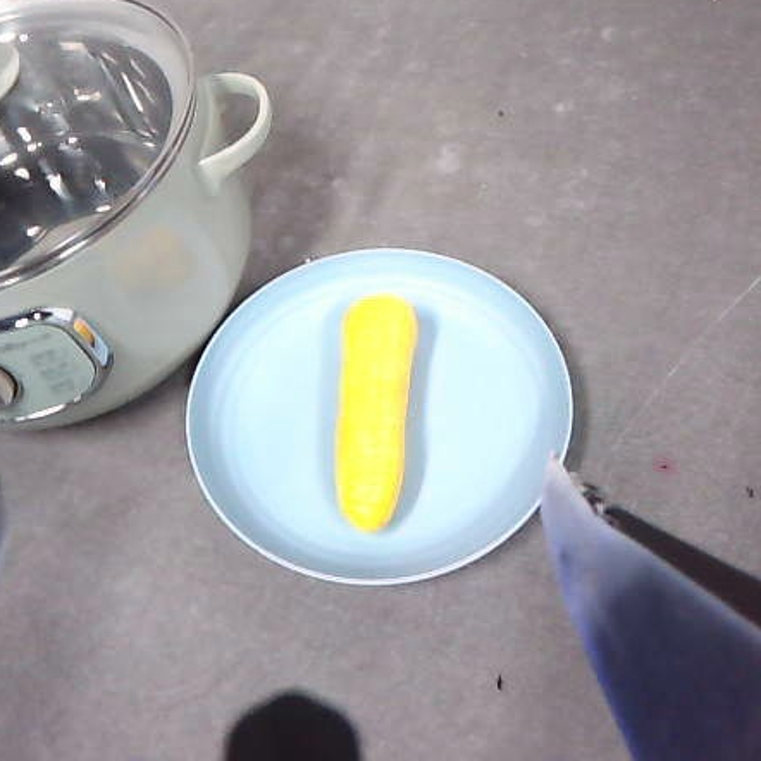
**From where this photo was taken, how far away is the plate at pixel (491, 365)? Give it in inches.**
16.6 inches

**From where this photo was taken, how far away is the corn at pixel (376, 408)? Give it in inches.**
15.1 inches

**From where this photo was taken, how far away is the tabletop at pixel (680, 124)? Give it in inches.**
19.6 inches

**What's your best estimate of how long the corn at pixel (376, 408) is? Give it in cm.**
12.8 centimeters

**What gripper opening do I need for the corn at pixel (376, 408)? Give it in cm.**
3.4 centimeters

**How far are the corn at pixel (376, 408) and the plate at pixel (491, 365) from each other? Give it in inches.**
3.1 inches

